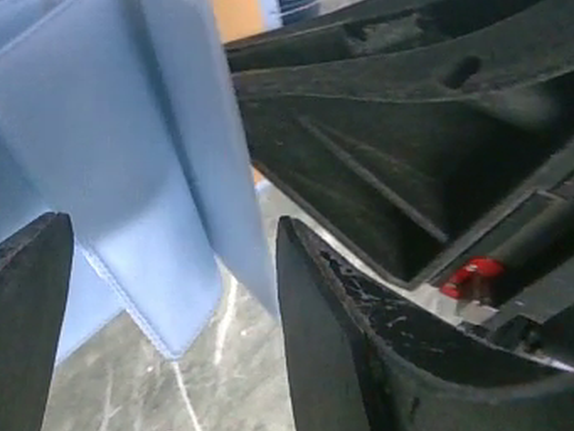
> Looking at this photo, what's the depth of the surface at column 519, row 361? Report lengths in cm. Tell me briefly.
About 7.7 centimetres from the camera.
> What's the z-distance of the surface at column 98, row 266 from the camera? Report lengths in cm. Tell me briefly.
Around 16.3 centimetres.
> As seen in the photo, which lies farther from the camera: the surface at column 101, row 189 or the surface at column 236, row 406? Tell me briefly.
I'd go with the surface at column 236, row 406.
> Work out how far the surface at column 197, row 56 is from the camera's viewpoint. Report lengths in cm. Tell me briefly.
13.6 centimetres, roughly.
> From the camera, how far is the surface at column 361, row 157? Report lengths in cm. Tell me briefly.
The depth is 16.5 centimetres.
> How much distance separates the camera from the surface at column 440, row 135? Report lengths in cm. Tell me briefly.
About 15.6 centimetres from the camera.
